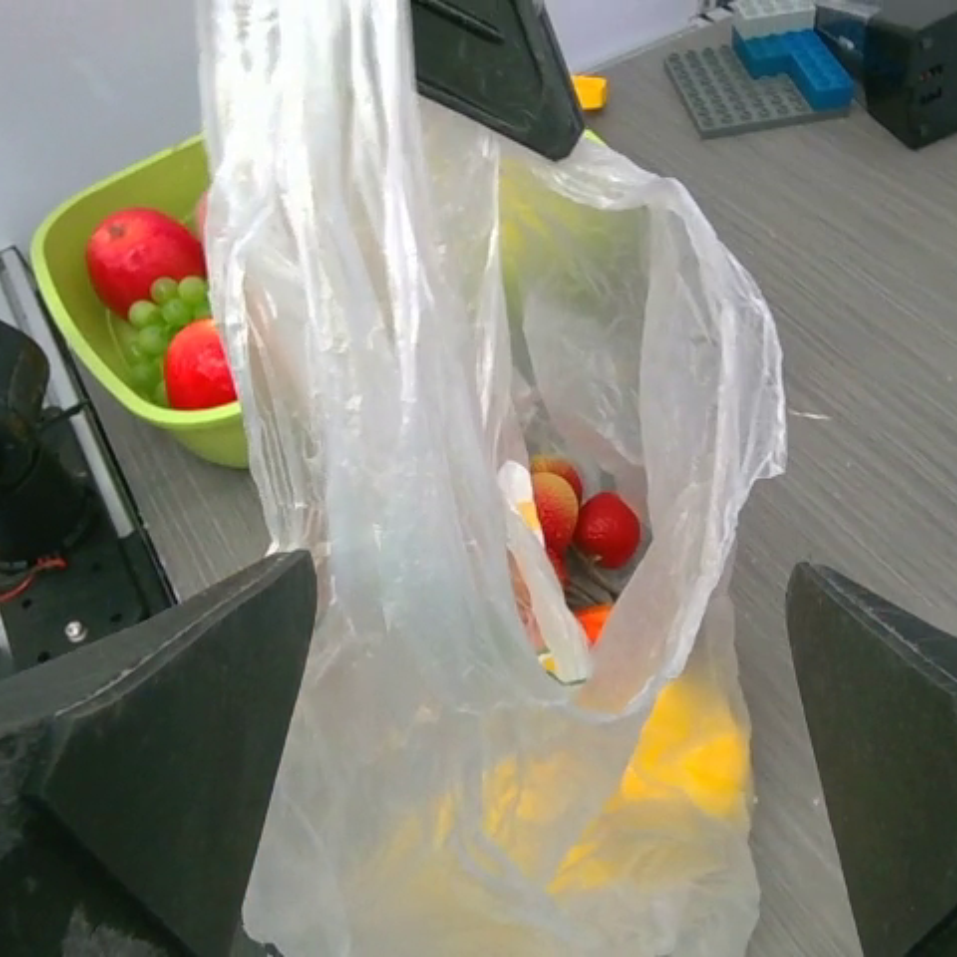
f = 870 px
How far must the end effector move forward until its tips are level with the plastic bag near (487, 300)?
13.8 centimetres
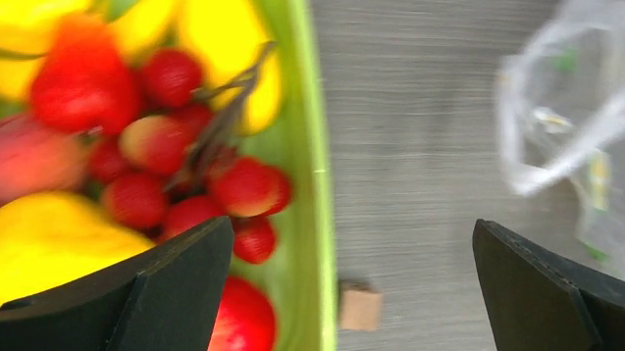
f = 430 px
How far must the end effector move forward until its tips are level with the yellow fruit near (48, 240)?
3.8 centimetres
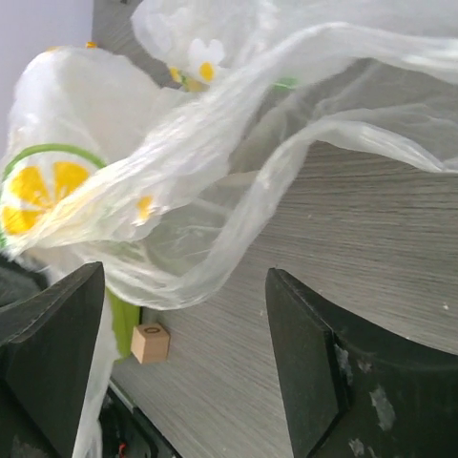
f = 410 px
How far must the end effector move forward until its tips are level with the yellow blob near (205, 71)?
11.9 centimetres
